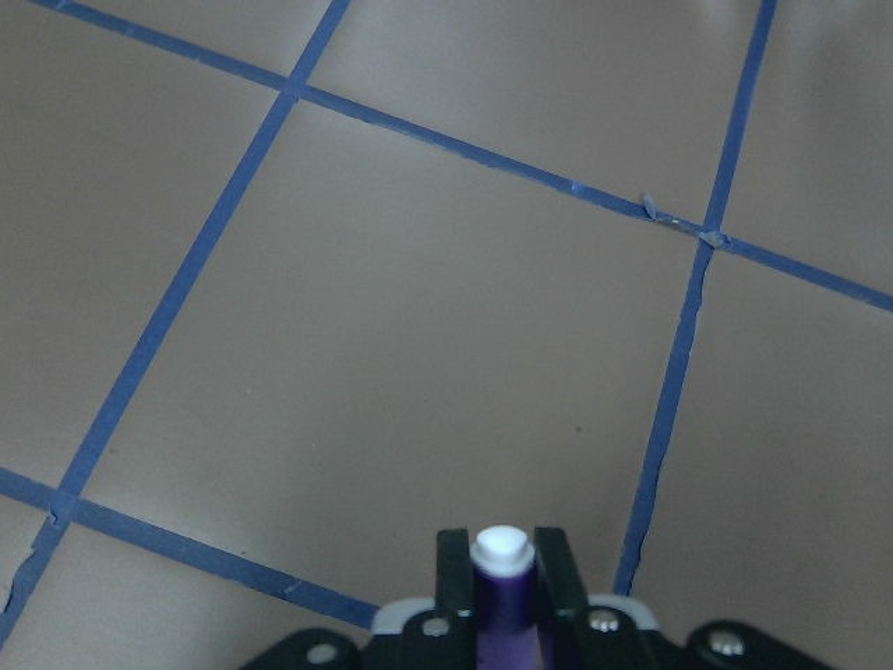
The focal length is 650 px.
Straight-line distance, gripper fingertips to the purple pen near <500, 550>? 0.8 inches away.
